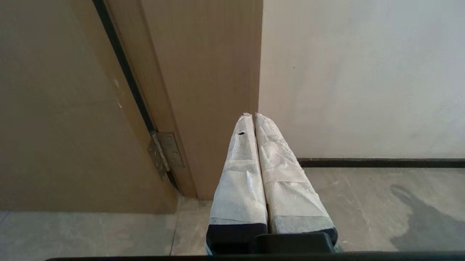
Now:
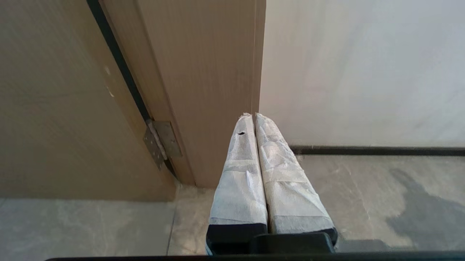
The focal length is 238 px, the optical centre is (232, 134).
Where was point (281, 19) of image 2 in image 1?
[277, 37]
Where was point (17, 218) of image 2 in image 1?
[19, 231]
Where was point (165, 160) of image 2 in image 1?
[167, 171]
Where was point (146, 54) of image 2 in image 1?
[153, 68]
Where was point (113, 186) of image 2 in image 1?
[116, 197]
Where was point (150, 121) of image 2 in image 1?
[154, 133]
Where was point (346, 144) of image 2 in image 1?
[344, 156]
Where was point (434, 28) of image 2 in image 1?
[418, 44]
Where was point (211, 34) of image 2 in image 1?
[213, 49]
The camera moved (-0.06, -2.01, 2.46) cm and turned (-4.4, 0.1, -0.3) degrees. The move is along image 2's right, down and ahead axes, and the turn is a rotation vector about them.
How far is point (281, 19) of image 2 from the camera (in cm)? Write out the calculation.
Same point in image 1: (277, 37)
Lens distortion: small
Without the rotation = (277, 37) rotated by (4.4, -0.1, 0.3) degrees = (279, 15)
Shift in y = 15 - 19 = -4 px, too small to triangulate
Estimated depth ≈ 51.2 cm
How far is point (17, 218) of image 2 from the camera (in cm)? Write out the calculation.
Same point in image 1: (19, 231)
Lens distortion: small
Without the rotation = (19, 231) rotated by (4.4, -0.1, 0.3) degrees = (24, 209)
Shift in y = 209 - 218 = -9 px, too small to triangulate
Estimated depth ≈ 77.4 cm
